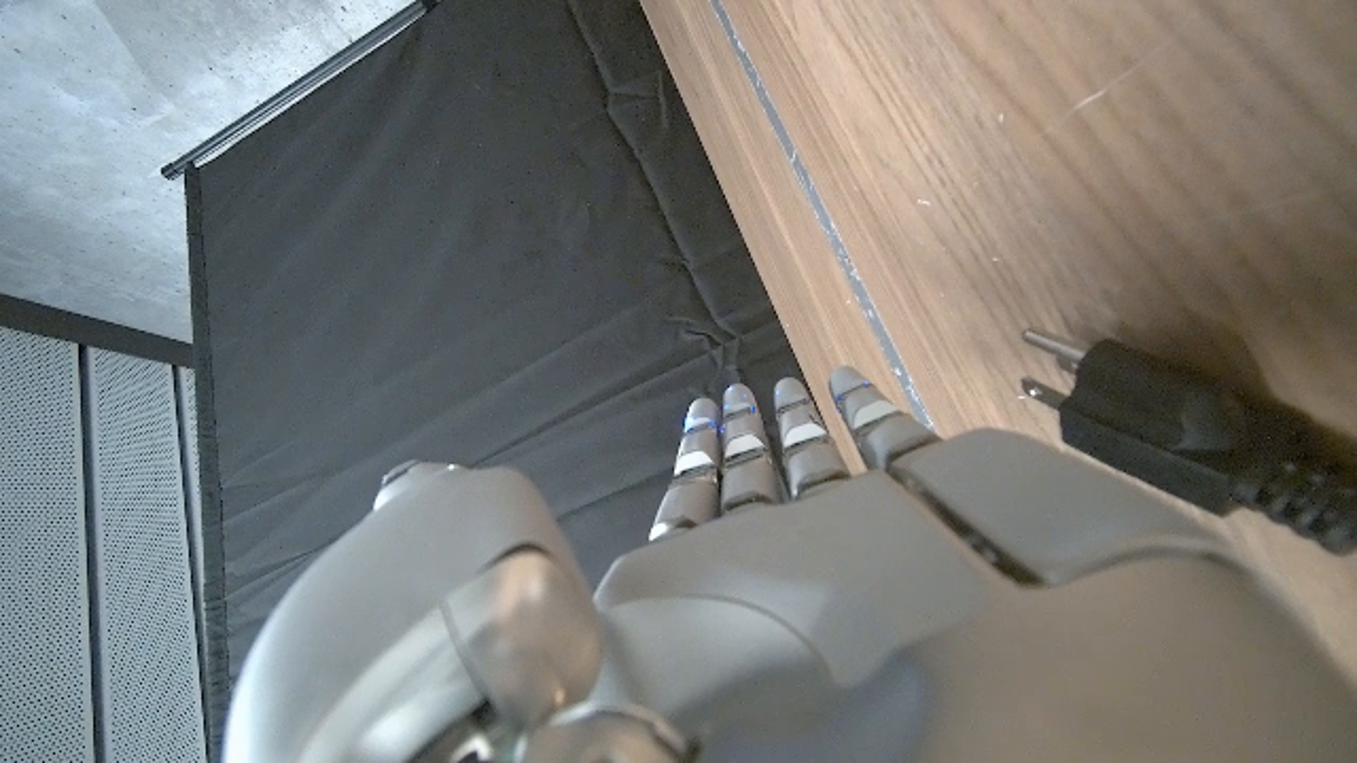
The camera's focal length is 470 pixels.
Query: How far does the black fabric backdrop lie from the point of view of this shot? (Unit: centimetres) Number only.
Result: 68
